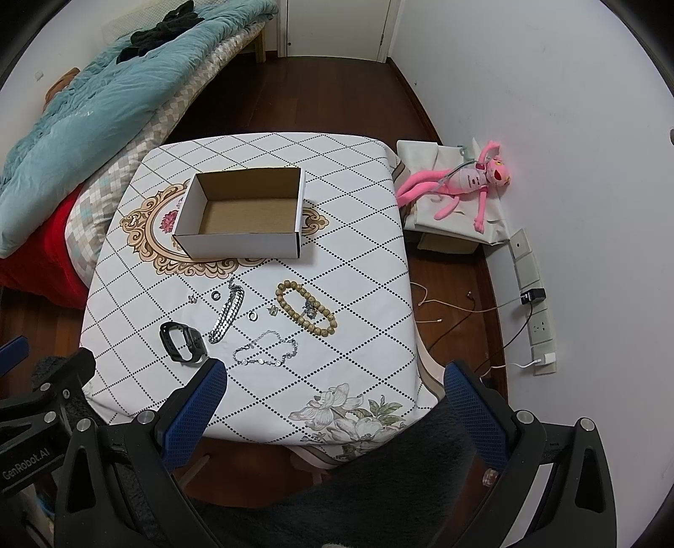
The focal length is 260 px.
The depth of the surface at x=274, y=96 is 122.9 cm.
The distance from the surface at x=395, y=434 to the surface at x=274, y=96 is 168.8 cm.
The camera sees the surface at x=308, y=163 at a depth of 44.6 cm.
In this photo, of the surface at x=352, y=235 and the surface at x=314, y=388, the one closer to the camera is the surface at x=314, y=388.
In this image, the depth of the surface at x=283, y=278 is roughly 36.1 cm.
